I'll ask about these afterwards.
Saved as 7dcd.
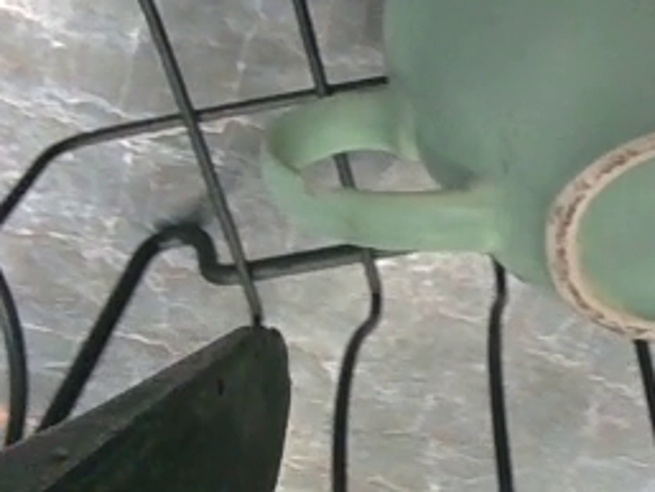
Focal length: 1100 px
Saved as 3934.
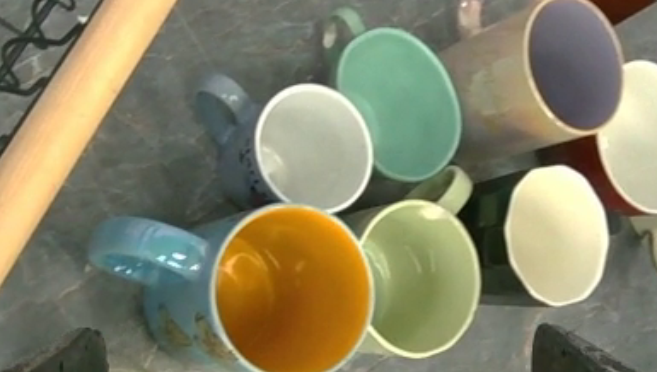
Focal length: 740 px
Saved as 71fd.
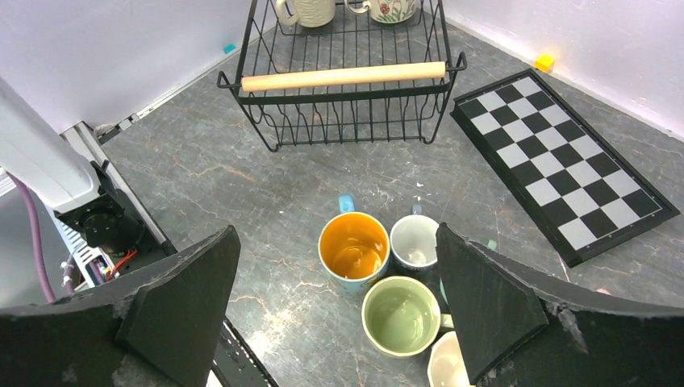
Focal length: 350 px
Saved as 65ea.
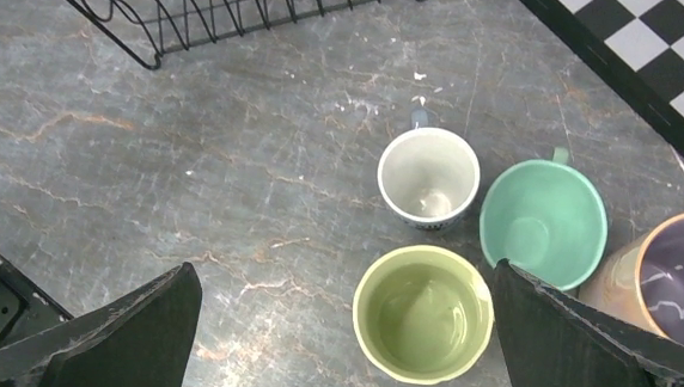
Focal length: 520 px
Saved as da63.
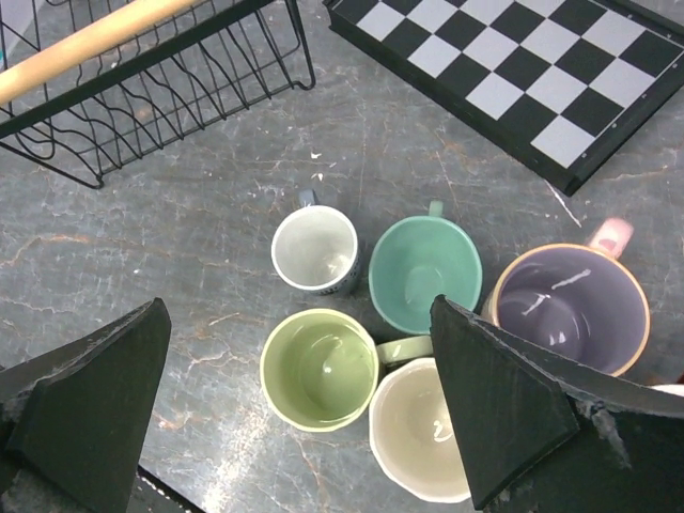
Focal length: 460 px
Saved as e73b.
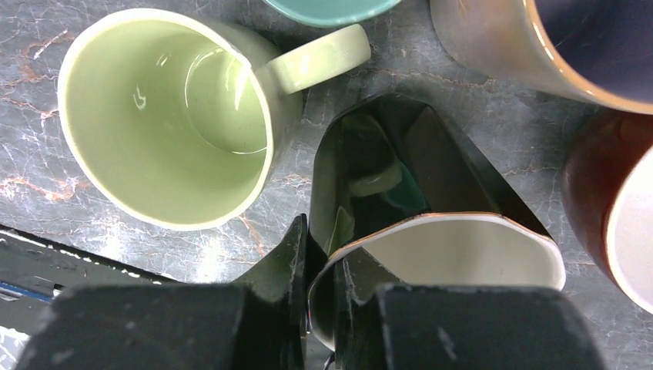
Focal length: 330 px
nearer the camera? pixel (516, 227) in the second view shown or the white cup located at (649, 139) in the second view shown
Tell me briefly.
Pixel (516, 227) in the second view shown is the nearer one.

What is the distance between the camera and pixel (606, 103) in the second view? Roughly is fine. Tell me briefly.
Its depth is about 0.47 m.

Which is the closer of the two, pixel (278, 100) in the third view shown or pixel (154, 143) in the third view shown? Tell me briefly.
Going with pixel (278, 100) in the third view shown.

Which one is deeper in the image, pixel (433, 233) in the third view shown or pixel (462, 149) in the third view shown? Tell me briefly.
That would be pixel (462, 149) in the third view shown.

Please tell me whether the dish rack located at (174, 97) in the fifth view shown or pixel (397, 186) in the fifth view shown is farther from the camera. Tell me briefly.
The dish rack located at (174, 97) in the fifth view shown.

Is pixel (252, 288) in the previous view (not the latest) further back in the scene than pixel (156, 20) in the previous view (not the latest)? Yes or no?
Yes

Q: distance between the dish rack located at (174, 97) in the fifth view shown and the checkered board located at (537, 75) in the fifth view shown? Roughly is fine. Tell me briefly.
Just about 0.39 m.

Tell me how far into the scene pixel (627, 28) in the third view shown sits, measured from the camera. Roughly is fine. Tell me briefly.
Its depth is about 0.55 m.

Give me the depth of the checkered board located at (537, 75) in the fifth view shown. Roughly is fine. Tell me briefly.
Depth: 0.42 m.

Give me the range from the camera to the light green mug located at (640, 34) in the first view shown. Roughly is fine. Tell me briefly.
About 0.15 m.

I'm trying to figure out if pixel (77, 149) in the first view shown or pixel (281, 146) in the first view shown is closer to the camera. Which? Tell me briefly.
The closer one is pixel (281, 146) in the first view shown.

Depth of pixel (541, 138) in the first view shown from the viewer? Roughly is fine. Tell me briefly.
Roughly 0.15 m from the viewpoint.

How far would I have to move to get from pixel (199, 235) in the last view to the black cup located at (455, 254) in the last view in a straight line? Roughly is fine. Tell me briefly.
0.19 m

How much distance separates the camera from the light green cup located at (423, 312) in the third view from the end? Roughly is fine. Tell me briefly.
Approximately 0.40 m.

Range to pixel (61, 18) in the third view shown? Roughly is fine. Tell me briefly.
0.58 m or so.

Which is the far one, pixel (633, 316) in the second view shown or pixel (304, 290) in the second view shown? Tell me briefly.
The farther one is pixel (633, 316) in the second view shown.

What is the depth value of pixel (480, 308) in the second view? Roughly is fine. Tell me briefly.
Looks like 0.54 m.

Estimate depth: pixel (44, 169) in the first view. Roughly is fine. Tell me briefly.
Around 0.26 m.

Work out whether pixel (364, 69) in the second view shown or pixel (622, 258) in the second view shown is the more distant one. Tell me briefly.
pixel (622, 258) in the second view shown

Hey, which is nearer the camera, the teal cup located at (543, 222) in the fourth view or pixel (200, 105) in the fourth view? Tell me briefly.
The teal cup located at (543, 222) in the fourth view is in front.

